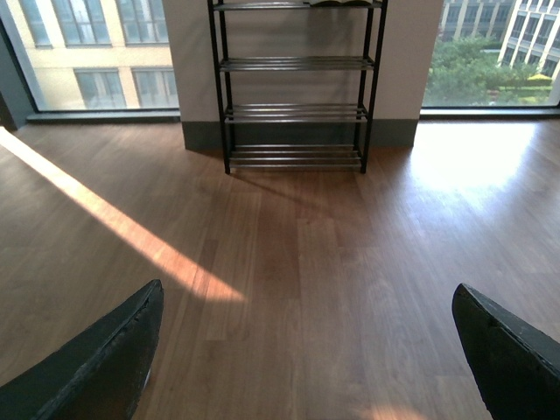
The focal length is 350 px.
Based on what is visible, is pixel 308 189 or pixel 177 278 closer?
pixel 177 278

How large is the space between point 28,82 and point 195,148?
3.039 ft

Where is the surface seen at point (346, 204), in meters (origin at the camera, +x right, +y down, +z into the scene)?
(0.208, -0.031, 1.091)

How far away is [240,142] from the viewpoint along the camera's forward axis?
137.5cm

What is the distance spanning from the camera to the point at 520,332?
0.251 feet

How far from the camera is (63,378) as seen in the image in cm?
6.2

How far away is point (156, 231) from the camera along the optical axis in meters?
0.958

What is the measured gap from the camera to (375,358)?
0.636 m

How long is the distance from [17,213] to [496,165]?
1.660m

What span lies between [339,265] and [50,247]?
74.8 centimetres

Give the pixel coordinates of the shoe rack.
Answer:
[294,87]

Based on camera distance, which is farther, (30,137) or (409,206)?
(30,137)

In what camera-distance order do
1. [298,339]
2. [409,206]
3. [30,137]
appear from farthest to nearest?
[30,137]
[409,206]
[298,339]

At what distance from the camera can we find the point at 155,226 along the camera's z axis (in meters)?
0.984

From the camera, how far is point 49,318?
2.352 feet

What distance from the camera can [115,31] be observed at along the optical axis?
1510 mm

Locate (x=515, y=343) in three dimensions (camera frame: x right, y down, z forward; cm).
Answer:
(5.1, 2.8, 7.5)

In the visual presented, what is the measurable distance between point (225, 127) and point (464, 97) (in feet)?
3.792
